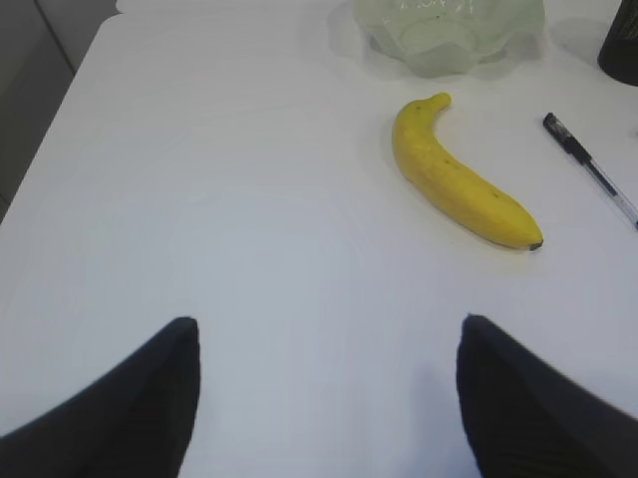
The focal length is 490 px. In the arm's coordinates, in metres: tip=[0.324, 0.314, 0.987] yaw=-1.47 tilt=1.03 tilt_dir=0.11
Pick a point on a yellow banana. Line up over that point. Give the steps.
Yellow banana: pixel (461, 178)
Where the gripper would land: below the image
Gap right in the image ≈ 0.112 m
Gap up in the image ≈ 0.236 m
Image right, in the arm's axes = (cos(yaw), sin(yaw)) = (cos(-1.47), sin(-1.47)) = (0.101, -0.995)
Image up, in the arm's axes = (-sin(yaw), cos(yaw)) = (0.995, 0.101)
Move = gap right · image right + gap up · image up = 0.112 · (0.101, -0.995) + 0.236 · (0.995, 0.101) = (0.246, -0.088) m
Goal = tip + move = (0.324, 0.314) + (0.246, -0.088) = (0.570, 0.226) m
Length of the move = √(0.246² + (-0.088)²) = 0.261 m
Already lined up (within 0.02 m)? 0.261 ≥ 0.02, so no
